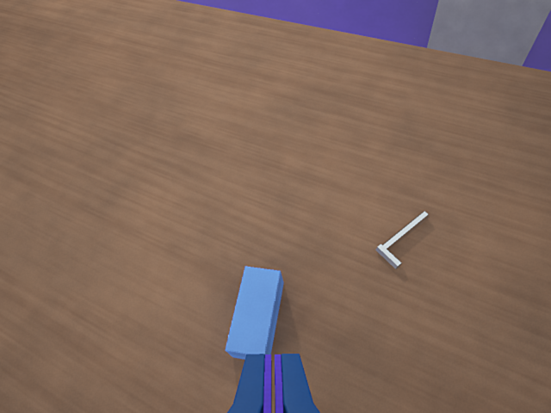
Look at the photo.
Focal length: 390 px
Work out how far the block near column 256, row 312 is from the camera's viewpoint.
[A] 9 cm
[B] 37 cm
[C] 14 cm
[D] 23 cm
[D] 23 cm

Let me know the depth of point column 131, row 3.
[A] 47 cm
[B] 25 cm
[A] 47 cm

what is distance of the hex key near column 399, row 237 to the camera
[A] 16 cm
[B] 26 cm
[B] 26 cm

Please report the distance between the lens and point column 191, row 247.
[A] 28 cm
[B] 102 cm
[C] 43 cm
[D] 66 cm
[A] 28 cm

camera distance: point column 457, row 290 less than point column 424, row 50?
[A] No
[B] Yes
[B] Yes

From this vantage point, how far off is point column 110, row 297?
[A] 3 cm
[B] 14 cm
[C] 27 cm
[D] 7 cm
[C] 27 cm

Compare point column 104, row 70 with point column 409, row 20: which one is closer to the camera?
[A] point column 104, row 70
[B] point column 409, row 20
[A] point column 104, row 70

